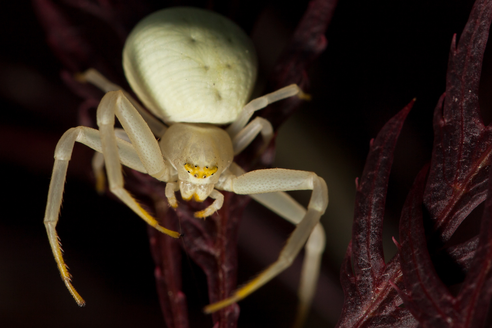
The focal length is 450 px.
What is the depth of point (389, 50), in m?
0.032
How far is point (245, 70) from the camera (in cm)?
2.6
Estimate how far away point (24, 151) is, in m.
0.028
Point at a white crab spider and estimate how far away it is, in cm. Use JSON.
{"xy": [192, 145], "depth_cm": 2.5}
